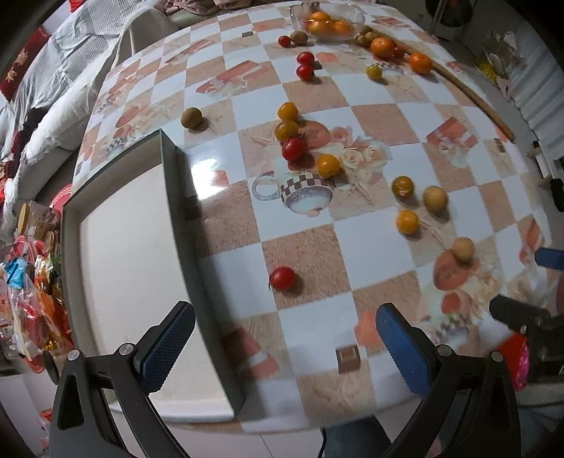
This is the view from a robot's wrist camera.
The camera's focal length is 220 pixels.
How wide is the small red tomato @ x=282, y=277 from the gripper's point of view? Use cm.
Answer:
2.1
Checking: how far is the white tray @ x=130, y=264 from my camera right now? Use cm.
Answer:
19.6
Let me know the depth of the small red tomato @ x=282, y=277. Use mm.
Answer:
172
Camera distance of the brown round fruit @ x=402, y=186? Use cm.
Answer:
17.0
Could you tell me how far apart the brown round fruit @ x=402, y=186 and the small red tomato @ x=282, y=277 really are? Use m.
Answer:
0.132
